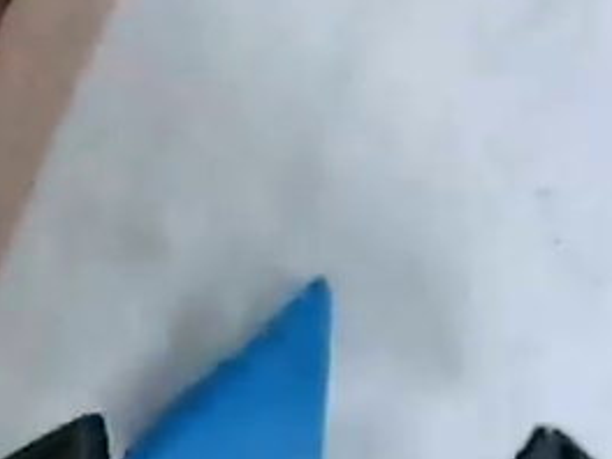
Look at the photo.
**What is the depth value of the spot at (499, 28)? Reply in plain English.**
The camera is 13.0 cm from the spot at (499, 28).

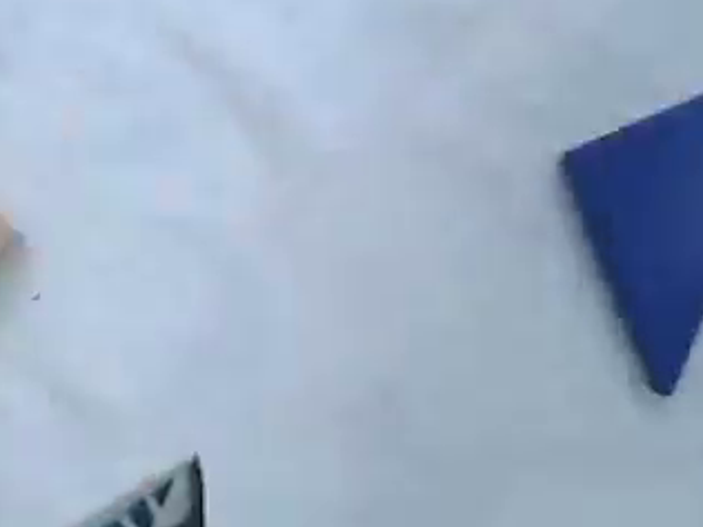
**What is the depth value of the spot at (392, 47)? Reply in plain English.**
The camera is 19.1 cm from the spot at (392, 47).

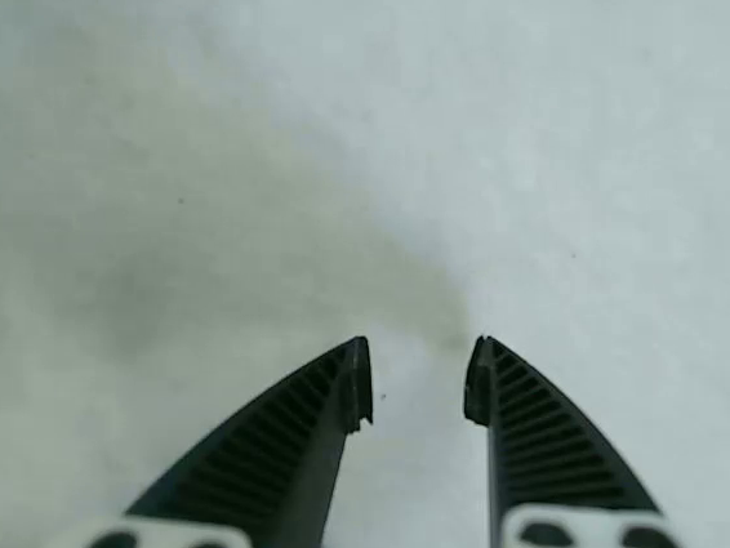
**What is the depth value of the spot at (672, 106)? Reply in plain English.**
The camera is 10.6 cm from the spot at (672, 106).

